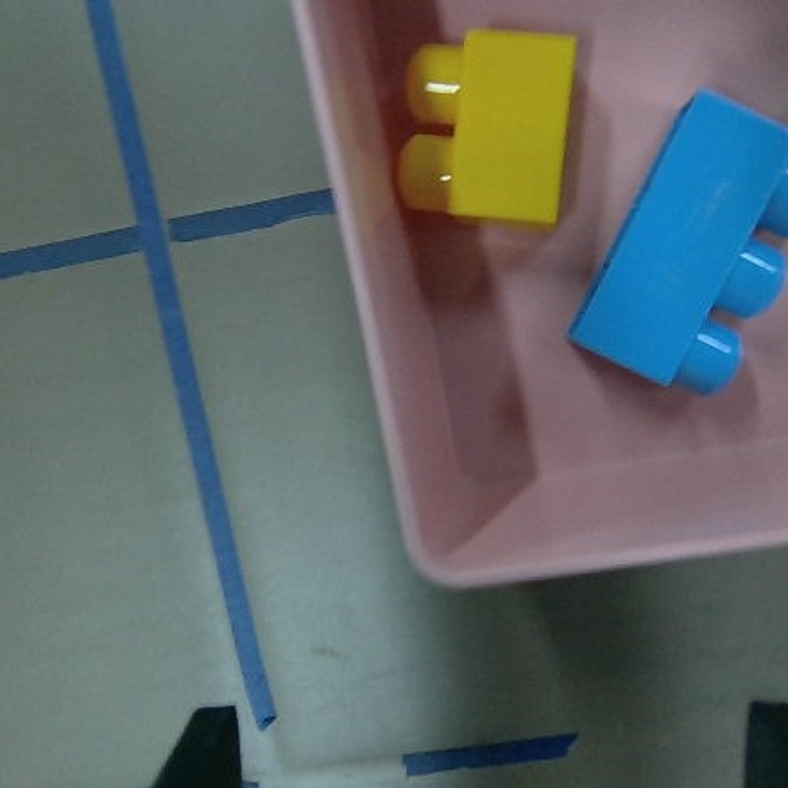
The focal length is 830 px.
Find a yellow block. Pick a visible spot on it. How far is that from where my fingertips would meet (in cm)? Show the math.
Where the fingertips would meet: at (497, 715), depth ≈ 16.0 cm
Yellow block: at (502, 86), depth ≈ 28.7 cm
Forward = object depth − fingertip depth = 28.7 − 16.0 = 12.7 cm
Right of the fingertips ≈ 1.2 cm
Down from the fingertips ≈ -17.2 cm
Straight-line distance = √(forward² + right² + down²) = √(12.7² + 1.2² + (-17.2)²) = 21.4 cm
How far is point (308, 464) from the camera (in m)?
0.344
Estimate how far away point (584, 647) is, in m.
0.344
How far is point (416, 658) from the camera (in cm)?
35.0
